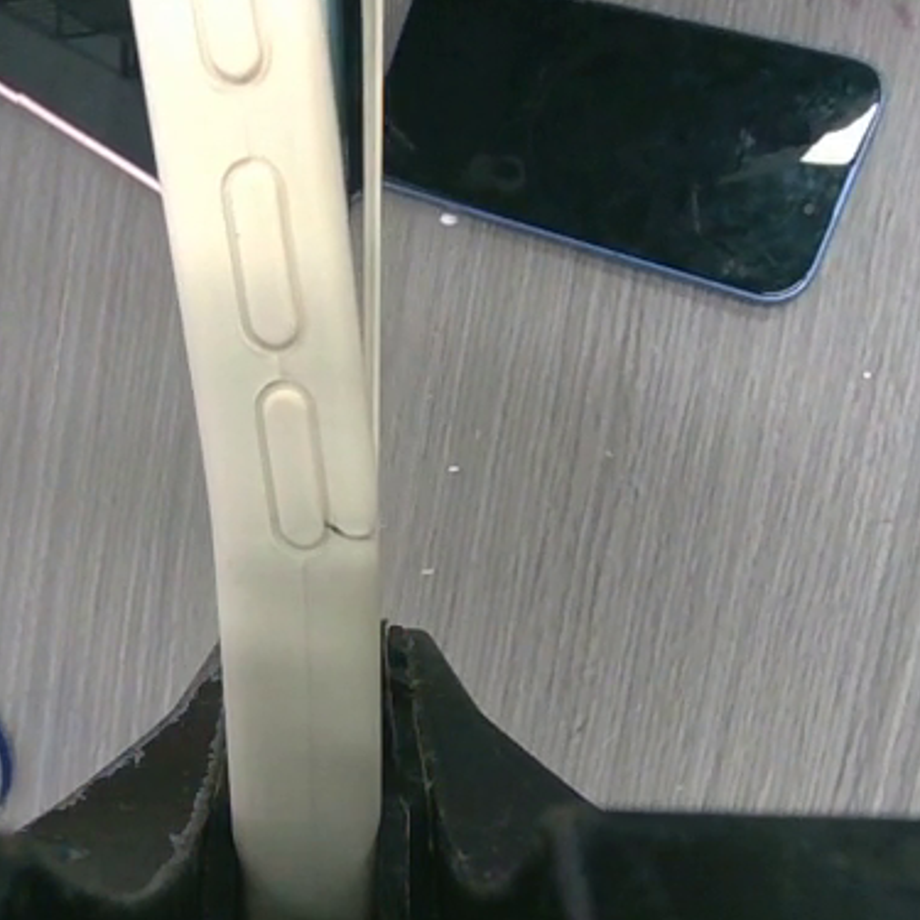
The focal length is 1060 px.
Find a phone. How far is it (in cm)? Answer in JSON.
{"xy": [636, 133], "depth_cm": 31.5}
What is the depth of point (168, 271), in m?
0.38
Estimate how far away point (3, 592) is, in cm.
41.2
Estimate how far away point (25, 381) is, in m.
0.41
